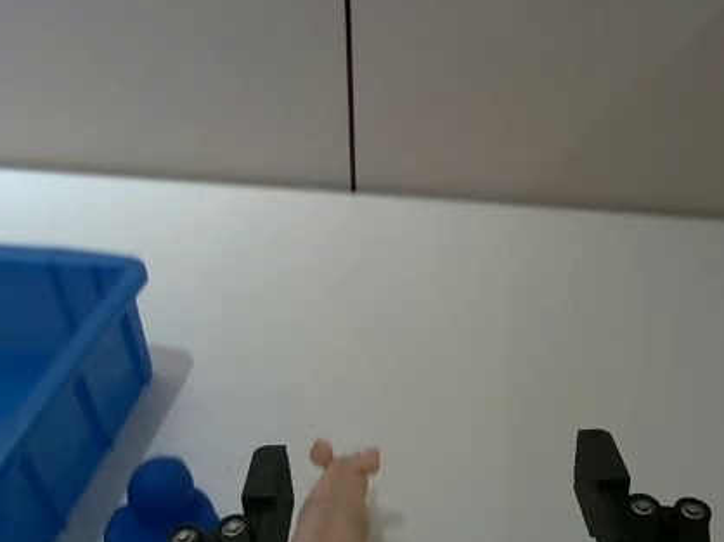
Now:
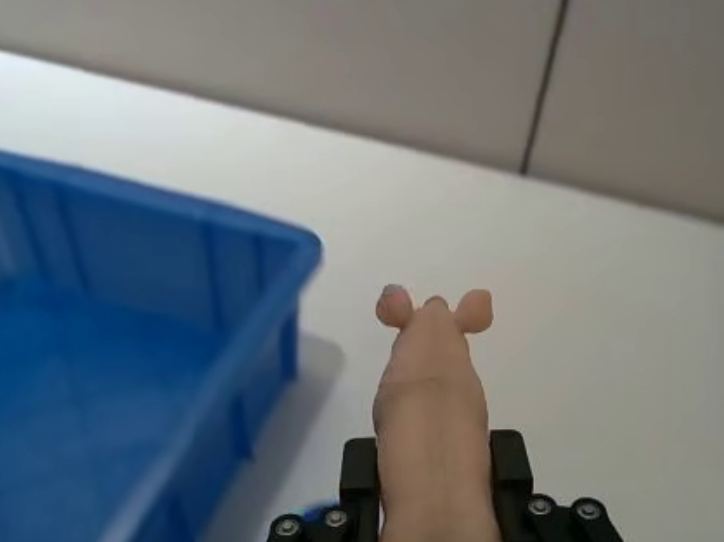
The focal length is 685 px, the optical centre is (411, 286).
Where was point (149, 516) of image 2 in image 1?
[2, 476]
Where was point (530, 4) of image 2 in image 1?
[320, 50]
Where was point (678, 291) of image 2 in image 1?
[479, 264]
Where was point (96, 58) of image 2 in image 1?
out of view
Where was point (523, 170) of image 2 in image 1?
[353, 187]
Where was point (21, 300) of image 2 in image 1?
out of view
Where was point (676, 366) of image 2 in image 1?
[474, 321]
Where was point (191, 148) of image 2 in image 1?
[54, 216]
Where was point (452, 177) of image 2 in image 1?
[288, 204]
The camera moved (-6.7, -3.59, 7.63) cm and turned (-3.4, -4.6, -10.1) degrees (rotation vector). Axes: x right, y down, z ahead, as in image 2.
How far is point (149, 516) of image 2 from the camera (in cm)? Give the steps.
Same point in image 1: (2, 476)
Lens distortion: small
With the camera's turn undone = (2, 476) rotated by (3.4, 4.6, 10.1) degrees = (56, 360)
Disparity in y = 360 - 516 = -156 px
Pixels from centre = 360 - 286 = 74 px
Depth = (focal length × move down - pixels from centre × move ahead) / disparity = (685 × (-3.59) - 74 × 7.63) / (-156) = (-2459.15 - 564.62) / (-156) = -3023.77 / (-156) = 19.4 cm
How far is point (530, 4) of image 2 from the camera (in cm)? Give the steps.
Same point in image 1: (320, 50)
Lens distortion: small
With the camera's turn undone = (320, 50) rotated by (3.4, 4.6, 10.1) degrees = (421, -3)
Disparity in x = 421 - 530 = -109 px
Pixels from centre = 421 - 411 = 10 px
Depth = (focal length × move right - pixels from centre × move ahead) / disparity = (685 × (-6.7) - 10 × 7.63) / (-109) = (-4589.5 - 76.3) / (-109) = -4665.8 / (-109) = 42.8 cm
